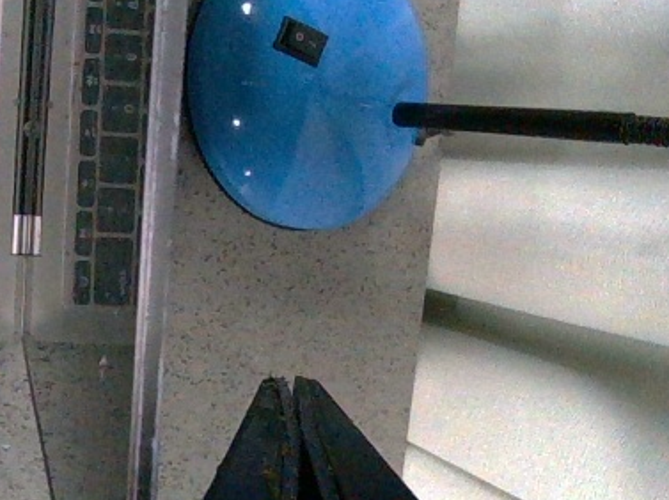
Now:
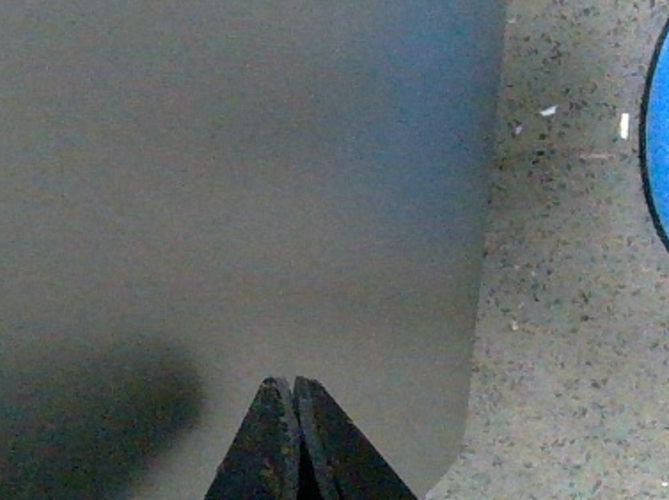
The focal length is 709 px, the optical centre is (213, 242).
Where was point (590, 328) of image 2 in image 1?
hidden
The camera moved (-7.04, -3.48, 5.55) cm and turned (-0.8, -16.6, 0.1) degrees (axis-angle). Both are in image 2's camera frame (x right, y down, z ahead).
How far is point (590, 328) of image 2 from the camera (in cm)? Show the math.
Match in image 1: hidden, so can't triangulate
Depth by eye ≈ 24.5 cm
